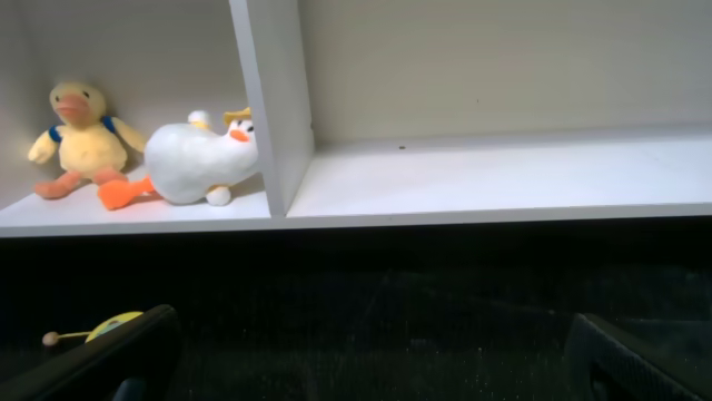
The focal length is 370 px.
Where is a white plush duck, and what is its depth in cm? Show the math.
Position in the image: (201, 160)
Endpoints: (175, 124), (180, 203)
Size in pixels = sqrt((180 - 175)**2 + (203 - 124)**2) = 79 px
Physical size ~ 7.5 cm
Distance = focal length * physical size / size in pixels = 370 * 7.5 / 79 = 35.1 cm
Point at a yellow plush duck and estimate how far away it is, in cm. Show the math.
Position in the image: (92, 152)
Endpoints: (71, 191), (104, 100)
Size in pixels = sqrt((104 - 71)**2 + (191 - 100)**2) = 97 px
Physical size ~ 11.2 cm
Distance = focal length * physical size / size in pixels = 370 * 11.2 / 97 = 42.7 cm
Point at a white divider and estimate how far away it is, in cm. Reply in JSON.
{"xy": [265, 18], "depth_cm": 28.5}
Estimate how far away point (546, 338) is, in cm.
9.2
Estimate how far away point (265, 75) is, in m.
0.278
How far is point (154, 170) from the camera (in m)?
0.338
